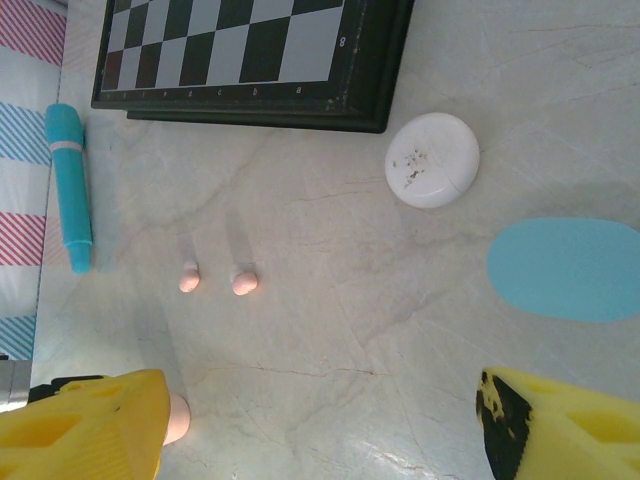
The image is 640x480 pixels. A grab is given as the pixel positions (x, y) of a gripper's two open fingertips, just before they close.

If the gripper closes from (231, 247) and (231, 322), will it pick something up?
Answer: No

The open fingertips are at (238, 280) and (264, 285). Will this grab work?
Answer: No

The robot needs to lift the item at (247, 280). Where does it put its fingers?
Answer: [[244, 259], [245, 308]]

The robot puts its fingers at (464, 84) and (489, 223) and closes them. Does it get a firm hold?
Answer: No

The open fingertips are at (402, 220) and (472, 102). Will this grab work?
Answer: Yes

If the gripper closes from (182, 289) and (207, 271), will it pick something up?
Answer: Yes

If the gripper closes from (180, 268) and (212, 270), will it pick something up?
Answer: Yes

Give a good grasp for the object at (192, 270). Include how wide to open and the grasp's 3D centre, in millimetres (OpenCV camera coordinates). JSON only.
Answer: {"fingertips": [[187, 249], [202, 302]], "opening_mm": 54, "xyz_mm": [-109, 30, 352]}

